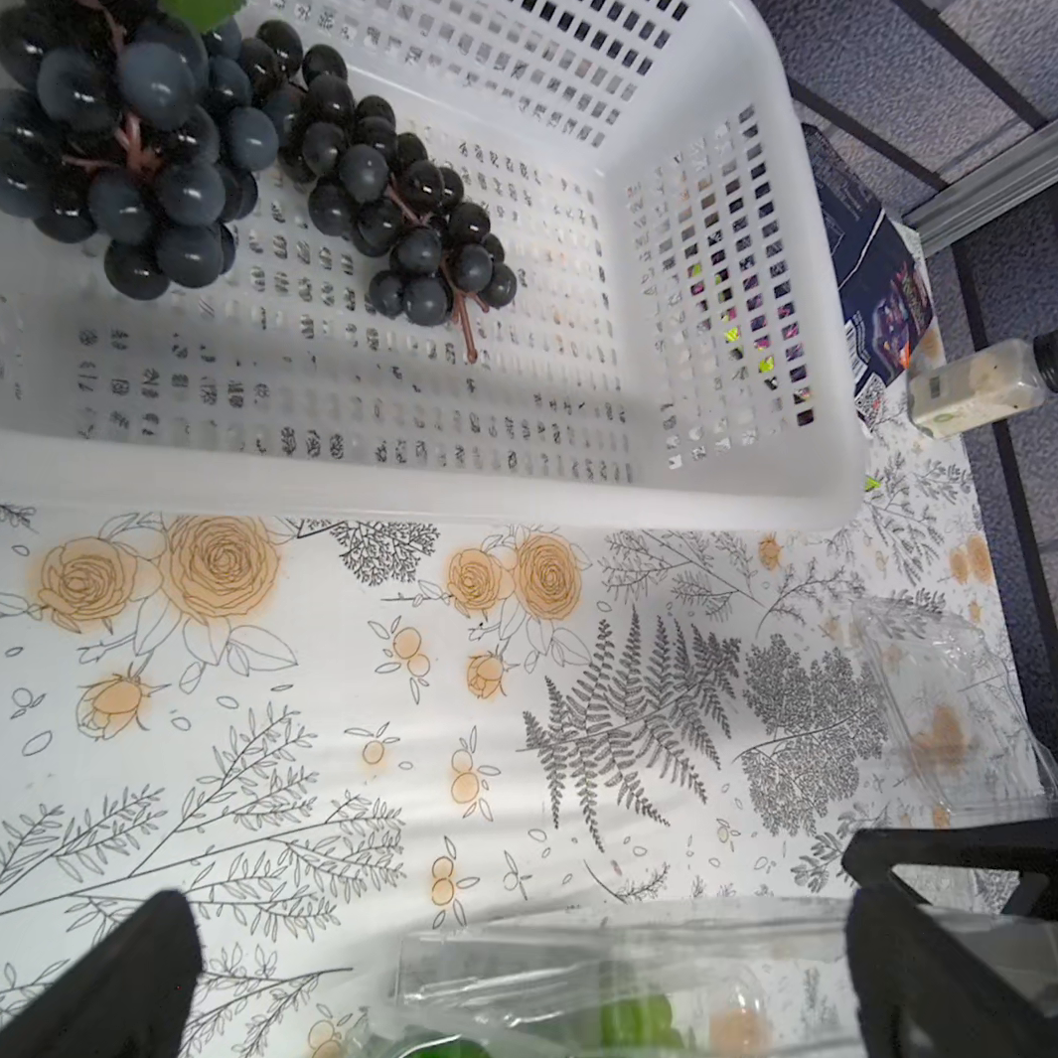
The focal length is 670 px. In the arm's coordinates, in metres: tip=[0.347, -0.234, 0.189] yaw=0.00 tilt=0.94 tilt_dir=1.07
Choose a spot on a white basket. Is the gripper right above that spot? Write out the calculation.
White basket: at (586, 77)
Going straight down, the gripper lands at: (239, 832)
Offset right in the picture ≈ 0.116 m
Offset up in the picture ≈ 0.338 m
Picture right, in the arm's axes = (cos(yaw), sin(yaw)) = (cos(0.00), sin(0.00)) = (1.000, 0.000)
Picture up, in the arm's axes = (-sin(yaw), cos(yaw)) = (0.000, 1.000)
Move = offset right * picture right + offset up * picture up = 0.116 * (1.000, 0.000) + 0.338 * (0.000, 1.000) = (0.116, 0.338) m
New position = tip + move = (0.347, -0.234) + (0.116, 0.338) = (0.463, 0.104) m
Distance to move = sqrt(0.116^2 + 0.338^2) = 0.357 m
Lined up (within 0.02 m)? 0.357 >= 0.02, so no
